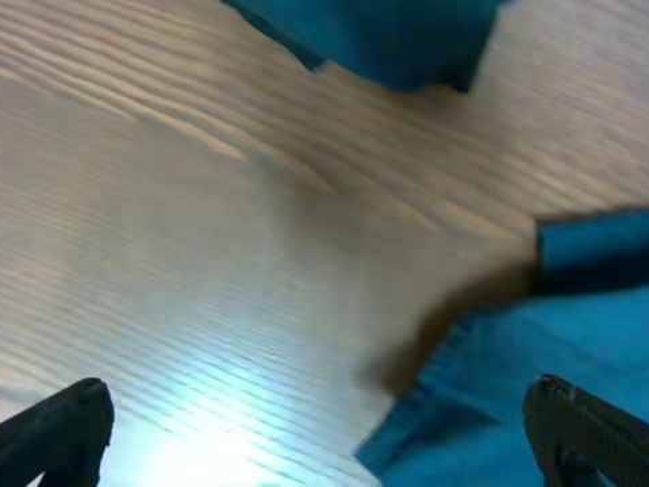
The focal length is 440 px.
How far is the surface at [298, 207] from where the picture was taken?
I'd say 289 mm.
How far is the surface at [185, 172] from where the picture was taken?
I'd say 288 mm.
How far is the surface at [587, 89] from where the picture was taken?
I'd say 307 mm.
How far is the surface at [288, 200] from where the picture was taken?
I'd say 289 mm.
How far is the surface at [87, 314] from where the picture was taken?
I'd say 277 mm.
How far is the surface at [302, 39] from where the picture was taken?
I'd say 242 mm.
Depth reading at the surface at [223, 464]?
Somewhere near 272 mm.
How far is the surface at [223, 464] away from the surface at [185, 172]?
About 188 mm, straight-line.
